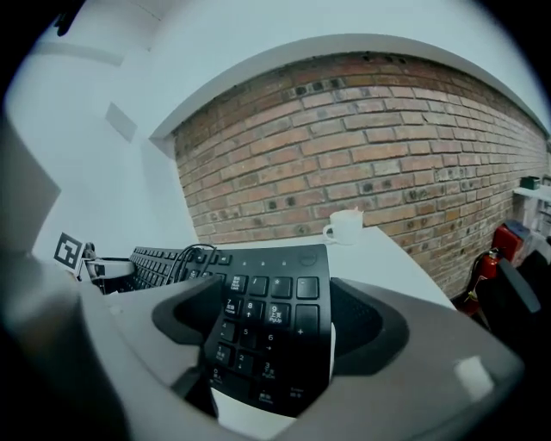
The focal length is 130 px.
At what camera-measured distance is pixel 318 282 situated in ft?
0.310

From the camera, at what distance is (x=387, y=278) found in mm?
194

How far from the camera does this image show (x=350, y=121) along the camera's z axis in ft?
1.161

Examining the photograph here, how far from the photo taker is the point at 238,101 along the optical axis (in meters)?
0.433

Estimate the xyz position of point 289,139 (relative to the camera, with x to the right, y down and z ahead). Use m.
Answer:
(0.051, -0.282, 0.432)

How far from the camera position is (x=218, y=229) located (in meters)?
0.629

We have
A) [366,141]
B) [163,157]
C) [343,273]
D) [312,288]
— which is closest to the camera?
[312,288]

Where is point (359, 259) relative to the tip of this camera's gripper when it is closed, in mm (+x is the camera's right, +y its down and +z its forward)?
(213, 50, 174)

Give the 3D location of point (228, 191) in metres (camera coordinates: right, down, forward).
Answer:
(-0.209, -0.116, 0.556)

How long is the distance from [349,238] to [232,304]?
363 mm

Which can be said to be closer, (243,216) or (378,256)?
(378,256)

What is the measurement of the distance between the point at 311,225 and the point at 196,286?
1.507ft

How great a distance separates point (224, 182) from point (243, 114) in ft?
0.981

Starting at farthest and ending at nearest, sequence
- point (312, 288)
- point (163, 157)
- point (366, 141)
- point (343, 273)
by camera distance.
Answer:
1. point (163, 157)
2. point (366, 141)
3. point (343, 273)
4. point (312, 288)

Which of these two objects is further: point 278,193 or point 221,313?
point 278,193

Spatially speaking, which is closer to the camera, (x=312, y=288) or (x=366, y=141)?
(x=312, y=288)

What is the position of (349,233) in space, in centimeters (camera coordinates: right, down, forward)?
(21.5, 4.7, 35.2)

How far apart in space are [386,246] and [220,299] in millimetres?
397

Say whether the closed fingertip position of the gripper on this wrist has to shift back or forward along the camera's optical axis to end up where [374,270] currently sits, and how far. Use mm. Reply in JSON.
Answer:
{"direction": "forward", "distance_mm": 122}

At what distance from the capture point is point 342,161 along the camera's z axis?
0.402 meters

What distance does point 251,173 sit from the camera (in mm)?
509

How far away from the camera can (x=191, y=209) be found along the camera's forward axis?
0.654 meters

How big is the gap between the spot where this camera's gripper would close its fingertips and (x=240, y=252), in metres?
0.035

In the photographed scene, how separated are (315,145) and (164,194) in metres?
0.736

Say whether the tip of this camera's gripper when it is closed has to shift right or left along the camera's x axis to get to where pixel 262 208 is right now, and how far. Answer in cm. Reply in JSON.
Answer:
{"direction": "left", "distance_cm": 4.8}

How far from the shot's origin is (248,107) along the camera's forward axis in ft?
1.418

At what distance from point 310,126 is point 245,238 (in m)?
0.530
